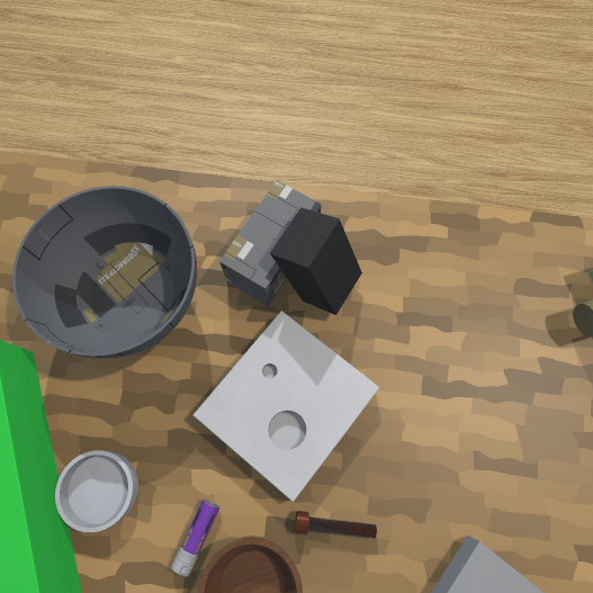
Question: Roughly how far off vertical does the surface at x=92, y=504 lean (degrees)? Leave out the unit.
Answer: 90

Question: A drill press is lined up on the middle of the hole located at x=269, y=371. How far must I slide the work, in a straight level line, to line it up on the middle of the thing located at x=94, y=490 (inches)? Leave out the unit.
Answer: 6.1

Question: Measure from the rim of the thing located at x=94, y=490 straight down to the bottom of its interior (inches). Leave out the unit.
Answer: 0.5

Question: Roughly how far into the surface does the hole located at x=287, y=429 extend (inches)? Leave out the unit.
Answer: 0.3

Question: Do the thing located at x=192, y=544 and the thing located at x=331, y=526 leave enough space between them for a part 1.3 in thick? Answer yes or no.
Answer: Yes.

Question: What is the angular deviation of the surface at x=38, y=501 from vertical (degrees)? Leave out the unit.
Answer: 0

